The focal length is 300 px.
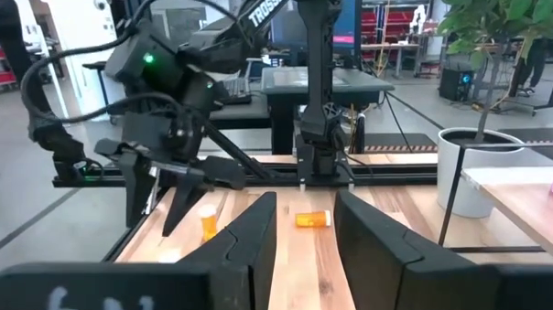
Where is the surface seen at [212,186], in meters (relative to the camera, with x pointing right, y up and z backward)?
(-0.078, -0.038, -0.363)

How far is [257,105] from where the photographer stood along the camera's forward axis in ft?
3.62

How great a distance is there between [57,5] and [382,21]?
4605 mm

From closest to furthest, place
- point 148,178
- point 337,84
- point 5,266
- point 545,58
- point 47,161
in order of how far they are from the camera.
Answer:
1. point 148,178
2. point 337,84
3. point 5,266
4. point 47,161
5. point 545,58

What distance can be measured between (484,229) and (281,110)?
663 mm

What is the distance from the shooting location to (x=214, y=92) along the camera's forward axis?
0.39 metres

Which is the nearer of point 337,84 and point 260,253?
point 260,253

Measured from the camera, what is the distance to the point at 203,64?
356mm

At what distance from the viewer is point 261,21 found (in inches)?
16.35

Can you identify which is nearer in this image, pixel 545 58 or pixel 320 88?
pixel 320 88

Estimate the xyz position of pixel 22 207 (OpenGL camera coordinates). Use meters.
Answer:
(-1.875, -0.384, -2.181)

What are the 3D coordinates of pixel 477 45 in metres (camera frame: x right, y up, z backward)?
(0.339, 0.186, -0.493)

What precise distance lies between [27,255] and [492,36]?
7.510ft

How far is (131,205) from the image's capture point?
353mm

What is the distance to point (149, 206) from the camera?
0.60 metres

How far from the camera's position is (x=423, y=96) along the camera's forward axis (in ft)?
15.72

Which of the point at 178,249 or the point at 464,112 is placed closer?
the point at 178,249

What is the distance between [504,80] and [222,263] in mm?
5451

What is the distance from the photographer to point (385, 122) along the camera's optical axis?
3.73 m

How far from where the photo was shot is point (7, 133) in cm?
374.5

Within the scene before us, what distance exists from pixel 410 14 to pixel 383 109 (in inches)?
78.58

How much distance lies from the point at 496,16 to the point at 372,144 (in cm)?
273.2

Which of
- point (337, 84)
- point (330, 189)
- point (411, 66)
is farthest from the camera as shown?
point (411, 66)
